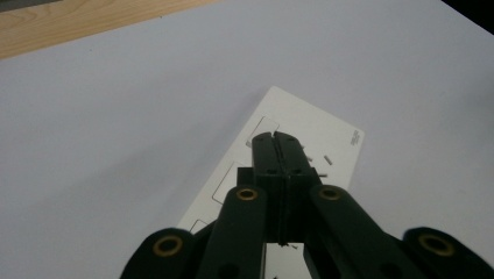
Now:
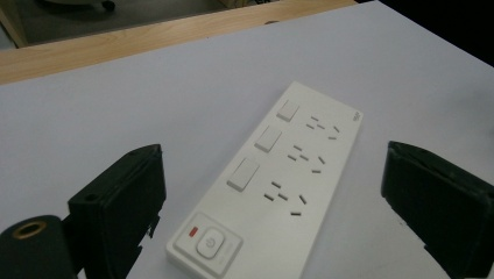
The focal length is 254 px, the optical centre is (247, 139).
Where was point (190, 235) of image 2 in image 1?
out of view
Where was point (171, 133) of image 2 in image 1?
[101, 169]
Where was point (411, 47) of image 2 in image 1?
[421, 25]
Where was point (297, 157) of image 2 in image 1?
hidden
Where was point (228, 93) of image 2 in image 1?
[186, 101]
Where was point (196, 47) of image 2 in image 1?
[144, 31]
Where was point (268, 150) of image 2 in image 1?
hidden
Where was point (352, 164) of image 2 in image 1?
hidden
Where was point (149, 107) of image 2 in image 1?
[71, 129]
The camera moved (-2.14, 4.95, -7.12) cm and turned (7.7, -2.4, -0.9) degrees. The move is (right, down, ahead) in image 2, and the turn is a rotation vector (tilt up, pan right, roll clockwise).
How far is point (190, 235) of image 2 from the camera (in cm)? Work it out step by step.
Match in image 1: out of view, so can't triangulate
Depth ≈ 16.6 cm
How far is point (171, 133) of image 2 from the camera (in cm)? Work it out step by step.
Match in image 1: (101, 169)
Lens distortion: small
Corrected for the turn = (101, 169) rotated by (-7.7, 2.4, 0.9) degrees = (111, 201)
Disparity in y = 201 - 133 = 68 px
Pixels from centre = 201 - 139 = 62 px
Depth = (focal length × move down - pixels from centre × move ahead) / disparity = (254 × 4.95 - 62 × (-7.12)) / 68 = (1257.3 - (-441.44)) / 68 = 1698.74 / 68 = 25.0 cm
